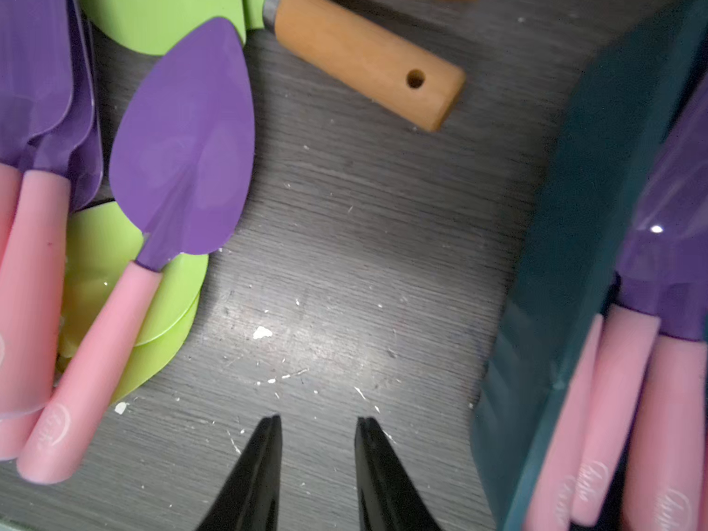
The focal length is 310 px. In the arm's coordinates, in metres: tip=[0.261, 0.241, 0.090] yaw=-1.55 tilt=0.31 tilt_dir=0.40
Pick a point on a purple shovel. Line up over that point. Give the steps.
Purple shovel: pixel (183, 143)
Where the gripper would land: (344, 325)
Error right in the picture ≈ -0.075 m
Error up in the picture ≈ 0.088 m
Picture right, in the arm's axes = (cos(yaw), sin(yaw)) = (cos(-1.55), sin(-1.55)) = (0.021, -1.000)
Picture up, in the arm's axes = (-sin(yaw), cos(yaw)) = (1.000, 0.021)
Move = error right × picture right + error up × picture up = -0.075 × (0.021, -1.000) + 0.088 × (1.000, 0.021) = (0.086, 0.077) m
Goal = tip + move = (0.261, 0.241) + (0.086, 0.077) = (0.347, 0.318) m
Distance to move = √(0.086² + 0.077²) = 0.115 m
Lined up before moving (within 0.02 m)? 0.115 ≥ 0.02, so no
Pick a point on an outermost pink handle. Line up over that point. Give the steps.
Outermost pink handle: pixel (53, 452)
Where the gripper would land: (344, 325)
Error right in the picture ≈ -0.128 m
Error up in the picture ≈ -0.041 m
Picture right, in the arm's axes = (cos(yaw), sin(yaw)) = (cos(-1.55), sin(-1.55)) = (0.021, -1.000)
Picture up, in the arm's axes = (-sin(yaw), cos(yaw)) = (1.000, 0.021)
Move = error right × picture right + error up × picture up = -0.128 × (0.021, -1.000) + (-0.041) × (1.000, 0.021) = (-0.044, 0.127) m
Goal = tip + move = (0.261, 0.241) + (-0.044, 0.127) = (0.217, 0.368) m
Distance to move = √((-0.044)² + 0.127²) = 0.134 m
Lined up before moving (within 0.02 m)? 0.134 ≥ 0.02, so no
